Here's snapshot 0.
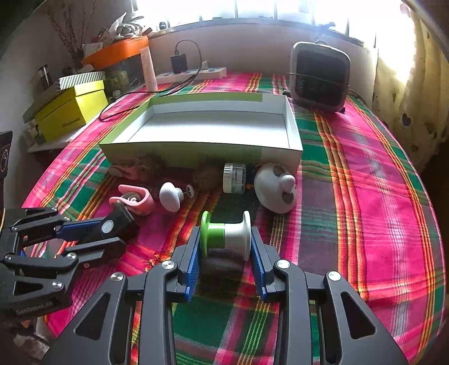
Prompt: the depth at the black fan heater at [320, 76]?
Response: 22 cm.

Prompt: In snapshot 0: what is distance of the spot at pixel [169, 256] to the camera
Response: 12 cm.

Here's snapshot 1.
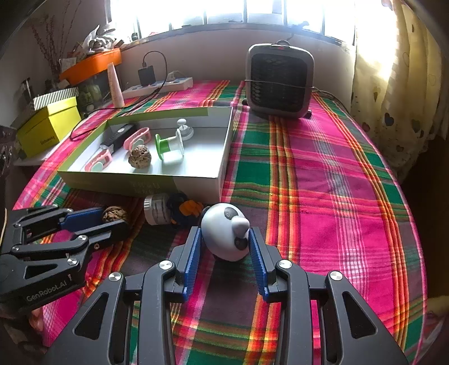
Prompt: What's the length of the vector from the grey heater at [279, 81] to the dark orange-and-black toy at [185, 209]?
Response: 24 cm.

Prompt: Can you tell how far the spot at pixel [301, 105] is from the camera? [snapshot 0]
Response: 28 cm.

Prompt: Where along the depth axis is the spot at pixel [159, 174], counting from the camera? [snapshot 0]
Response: 17 cm.

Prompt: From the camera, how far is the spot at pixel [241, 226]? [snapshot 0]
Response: 10 cm.

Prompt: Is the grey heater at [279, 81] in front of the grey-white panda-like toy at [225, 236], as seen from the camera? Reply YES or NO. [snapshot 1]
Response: NO.

